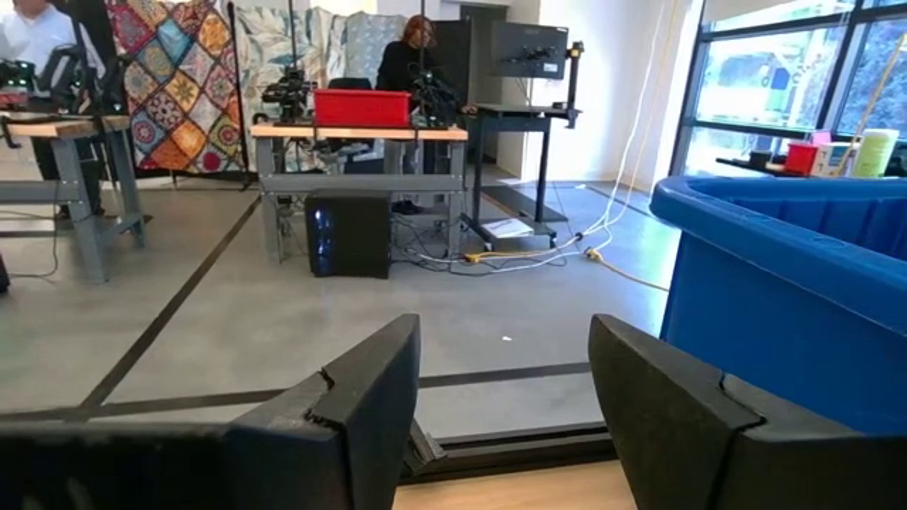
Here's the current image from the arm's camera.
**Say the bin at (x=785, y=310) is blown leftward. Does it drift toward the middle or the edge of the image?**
the middle

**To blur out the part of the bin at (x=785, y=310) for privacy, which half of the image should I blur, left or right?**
right

